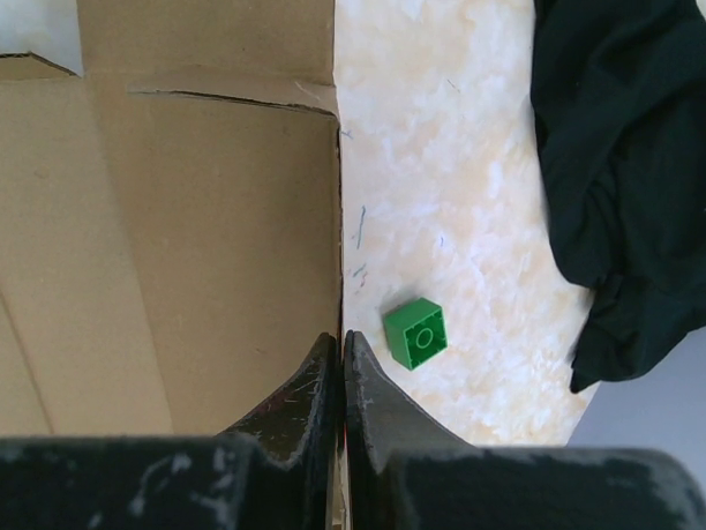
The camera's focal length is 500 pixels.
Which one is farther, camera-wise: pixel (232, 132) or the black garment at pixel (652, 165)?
black garment at pixel (652, 165)
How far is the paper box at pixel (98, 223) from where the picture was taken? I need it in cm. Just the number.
19.8
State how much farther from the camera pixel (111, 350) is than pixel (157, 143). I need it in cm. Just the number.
3.6
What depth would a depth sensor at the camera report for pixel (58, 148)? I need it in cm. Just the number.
18.5
